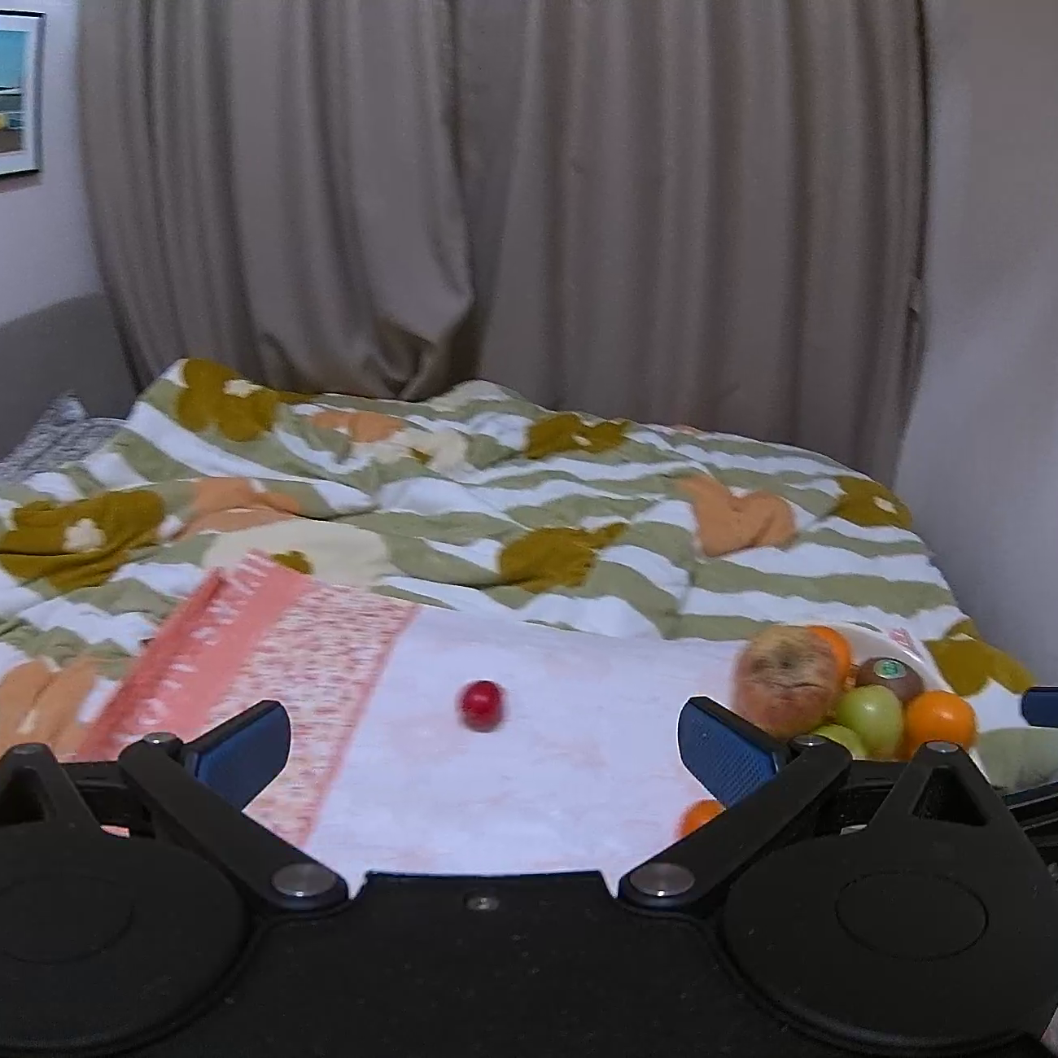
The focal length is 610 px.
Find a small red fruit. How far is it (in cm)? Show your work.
Pixel: (483, 704)
Opposite edges: (481, 680), (481, 732)
Size in pixels = 732 - 680 = 52 px
Actual size ≈ 3.5 cm
Depth = focal length * actual size / size in pixels = 610 * 3.5 / 52 = 41.1 cm
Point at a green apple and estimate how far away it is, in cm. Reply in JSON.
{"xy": [871, 717], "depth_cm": 33.4}
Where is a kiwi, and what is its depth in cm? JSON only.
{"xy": [888, 677], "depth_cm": 36.8}
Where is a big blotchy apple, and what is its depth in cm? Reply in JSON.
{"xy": [787, 679], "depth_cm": 32.8}
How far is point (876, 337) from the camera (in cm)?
119.1
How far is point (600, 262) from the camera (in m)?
1.288
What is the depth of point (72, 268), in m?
1.239
